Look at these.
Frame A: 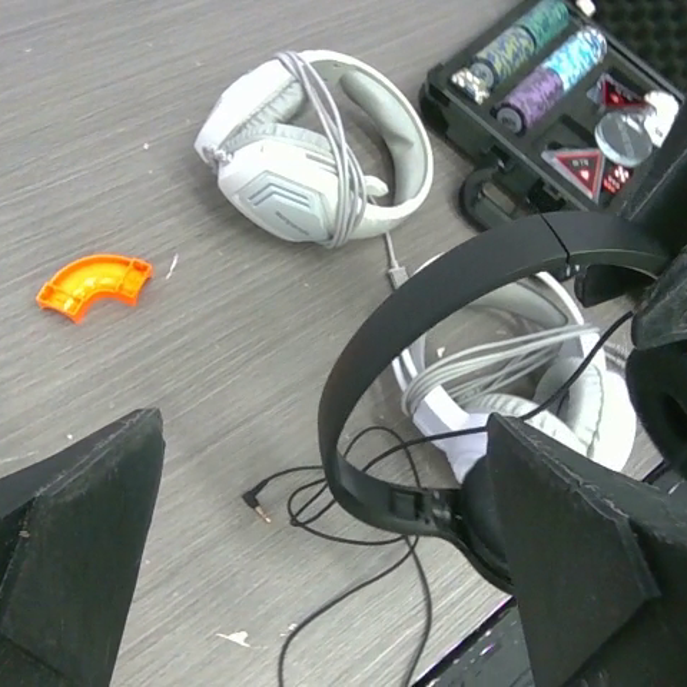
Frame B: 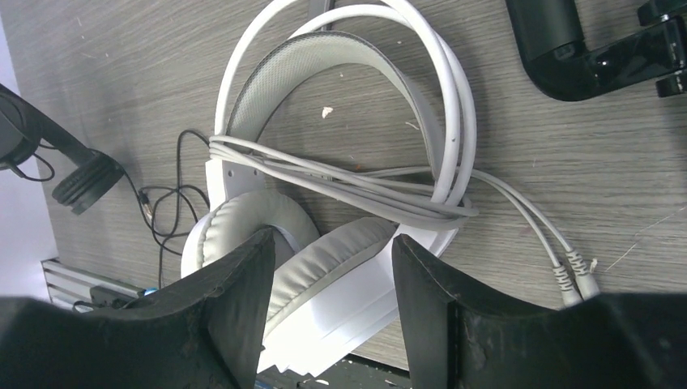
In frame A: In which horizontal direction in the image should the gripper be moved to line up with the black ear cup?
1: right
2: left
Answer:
1
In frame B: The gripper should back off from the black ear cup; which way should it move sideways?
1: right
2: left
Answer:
1
